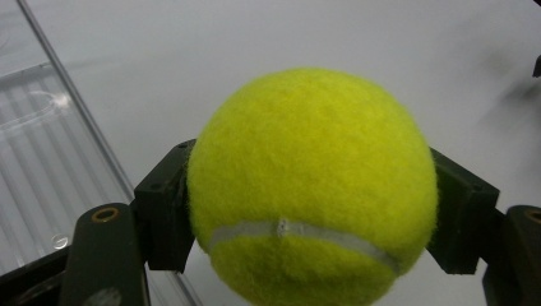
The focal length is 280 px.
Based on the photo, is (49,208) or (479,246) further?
(49,208)

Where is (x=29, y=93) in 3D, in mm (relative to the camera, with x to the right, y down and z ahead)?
(-173, -43, 198)

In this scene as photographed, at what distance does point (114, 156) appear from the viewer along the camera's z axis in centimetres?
19.4

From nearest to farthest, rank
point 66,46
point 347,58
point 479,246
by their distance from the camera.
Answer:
point 479,246 < point 66,46 < point 347,58

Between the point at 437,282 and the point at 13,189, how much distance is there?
30.1 cm

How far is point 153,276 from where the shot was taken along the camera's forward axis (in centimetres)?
17.3

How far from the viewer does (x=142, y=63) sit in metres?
0.226

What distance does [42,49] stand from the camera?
8.40 inches

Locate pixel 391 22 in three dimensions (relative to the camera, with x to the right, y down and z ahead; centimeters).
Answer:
(13.8, -15.0, 31.6)

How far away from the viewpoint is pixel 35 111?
19.4 centimetres

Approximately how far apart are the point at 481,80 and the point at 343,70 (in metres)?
0.175

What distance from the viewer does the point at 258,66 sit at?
9.83 inches

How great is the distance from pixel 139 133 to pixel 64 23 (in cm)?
11.9

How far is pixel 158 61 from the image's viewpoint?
0.753ft

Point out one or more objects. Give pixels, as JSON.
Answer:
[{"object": "ball", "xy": [313, 191]}]

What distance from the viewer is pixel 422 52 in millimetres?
309

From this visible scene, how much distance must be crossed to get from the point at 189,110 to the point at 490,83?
334 millimetres
